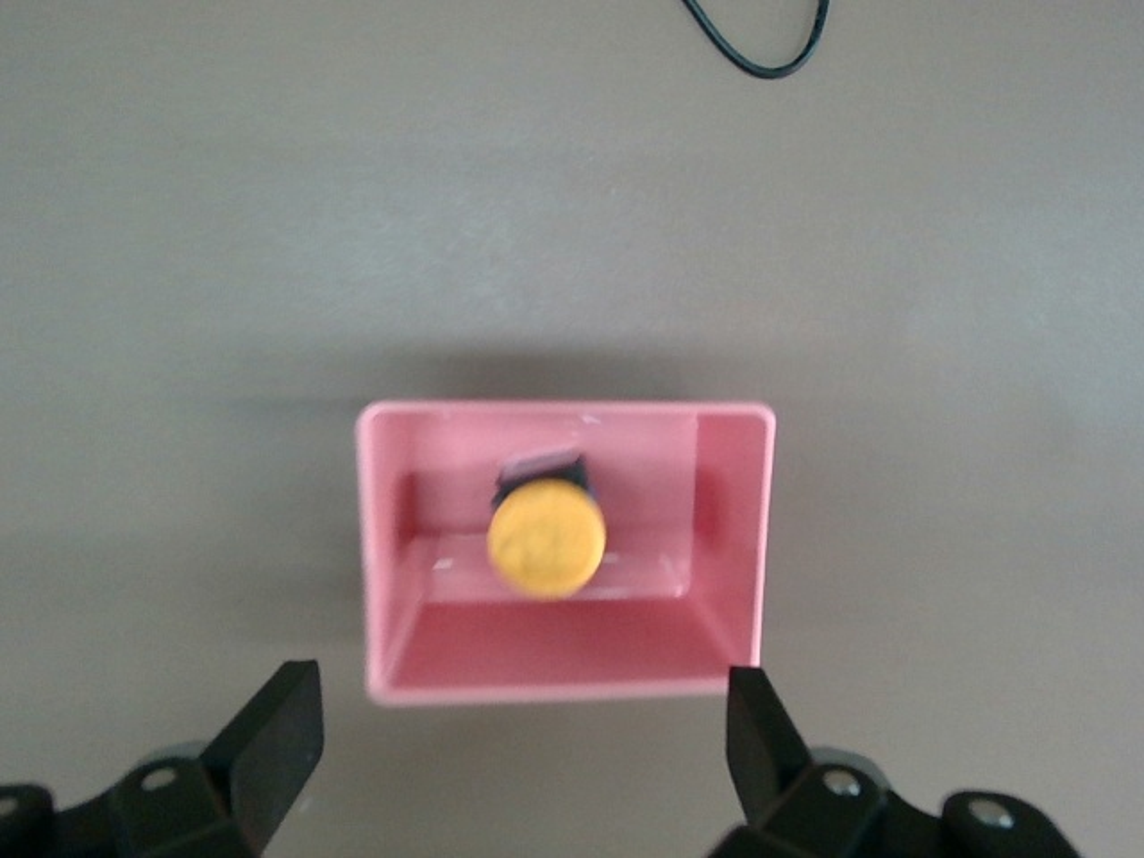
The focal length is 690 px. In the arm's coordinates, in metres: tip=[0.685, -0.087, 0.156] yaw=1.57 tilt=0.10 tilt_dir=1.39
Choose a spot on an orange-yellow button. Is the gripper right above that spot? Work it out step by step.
Orange-yellow button: at (546, 531)
Where the gripper would land: (521, 580)
Error right in the picture ≈ 0.009 m
Error up in the picture ≈ 0.017 m
Picture right, in the arm's axes = (cos(yaw), sin(yaw)) = (cos(1.57), sin(1.57)) = (0.001, 1.000)
Picture up, in the arm's axes = (-sin(yaw), cos(yaw)) = (-1.000, 0.001)
Move = error right × picture right + error up × picture up = 0.009 × (0.001, 1.000) + 0.017 × (-1.000, 0.001) = (-0.017, 0.009) m
Goal = tip + move = (0.685, -0.087) + (-0.017, 0.009) = (0.668, -0.078) m
Length of the move = √((-0.017)² + 0.009²) = 0.019 m
Lined up (within 0.02 m)? 0.019 < 0.02, so yes
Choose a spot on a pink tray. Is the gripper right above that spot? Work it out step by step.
Pink tray: at (669, 612)
Where the gripper would land: (521, 580)
Error right in the picture ≈ 0.067 m
Error up in the picture ≈ -0.041 m
Picture right, in the arm's axes = (cos(yaw), sin(yaw)) = (cos(1.57), sin(1.57)) = (0.001, 1.000)
Picture up, in the arm's axes = (-sin(yaw), cos(yaw)) = (-1.000, 0.001)
Move = error right × picture right + error up × picture up = 0.067 × (0.001, 1.000) + (-0.041) × (-1.000, 0.001) = (0.041, 0.067) m
Goal = tip + move = (0.685, -0.087) + (0.041, 0.067) = (0.726, -0.020) m
Length of the move = √(0.041² + 0.067²) = 0.079 m
Lined up (within 0.02 m)? 0.079 ≥ 0.02, so no
